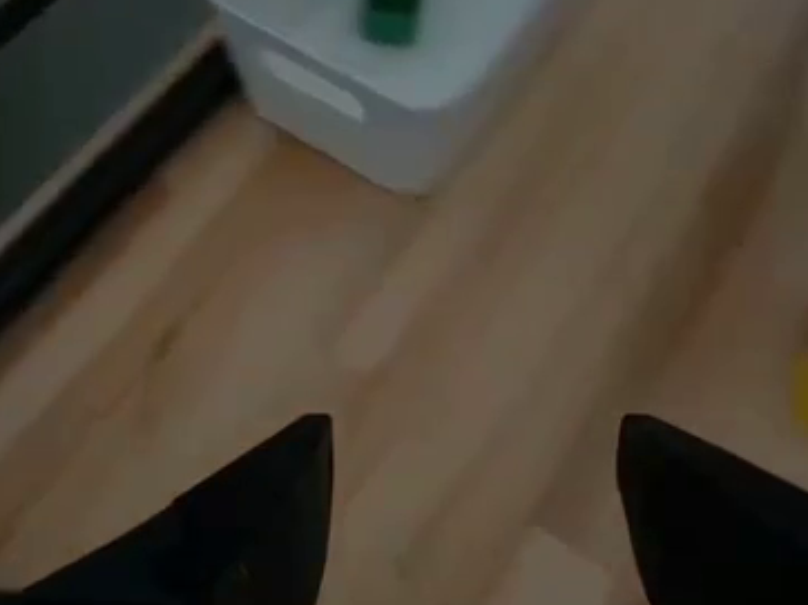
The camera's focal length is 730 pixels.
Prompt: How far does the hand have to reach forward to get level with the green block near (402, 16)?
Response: Still 32.6 cm.

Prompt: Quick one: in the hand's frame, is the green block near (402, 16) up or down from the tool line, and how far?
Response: Looks like 8.0 cm up.

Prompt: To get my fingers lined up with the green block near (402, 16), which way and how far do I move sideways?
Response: For the green block near (402, 16): 2.1 cm to the left.

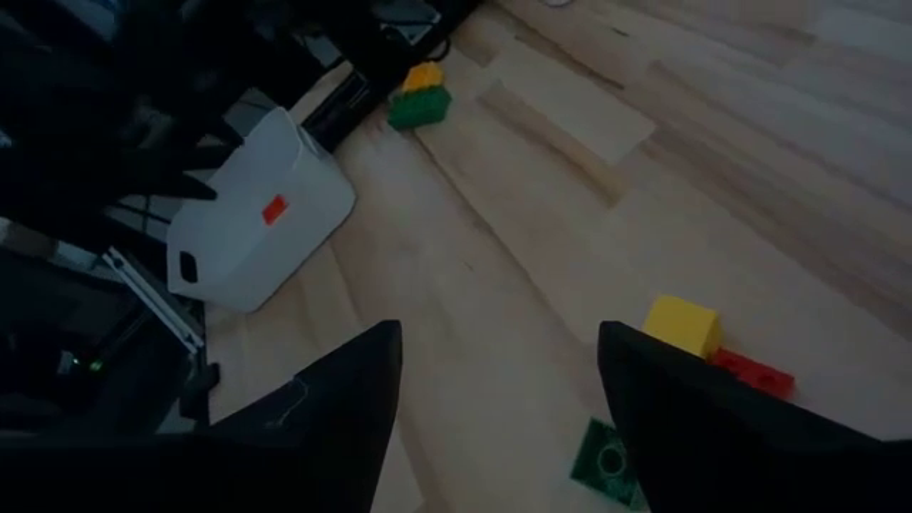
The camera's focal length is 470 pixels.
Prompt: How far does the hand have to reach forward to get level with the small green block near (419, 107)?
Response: Still 38.7 cm.

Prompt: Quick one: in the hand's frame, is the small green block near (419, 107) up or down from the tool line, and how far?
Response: Looks like 3.5 cm up.

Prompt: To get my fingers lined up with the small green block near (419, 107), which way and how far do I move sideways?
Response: For the small green block near (419, 107): 5.2 cm to the left.

